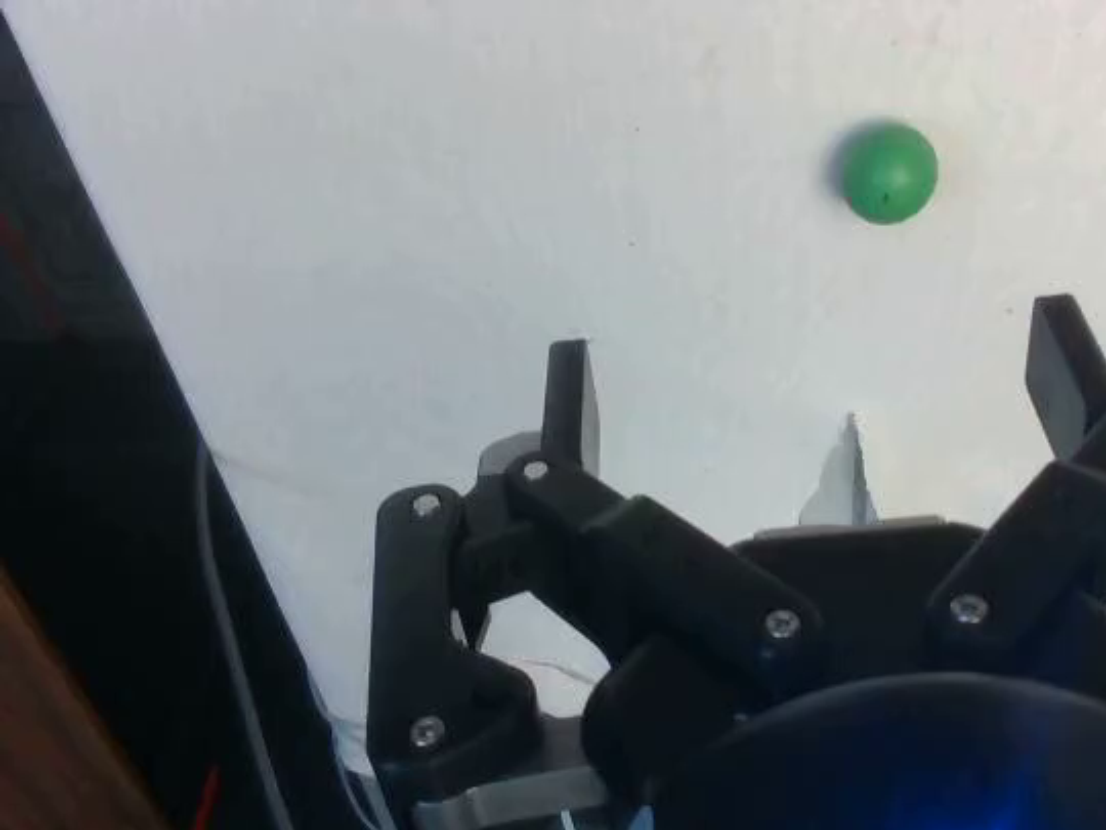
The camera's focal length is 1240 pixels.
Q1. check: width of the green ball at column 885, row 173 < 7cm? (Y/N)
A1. Y.

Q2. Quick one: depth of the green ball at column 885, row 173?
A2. The depth is 549mm.

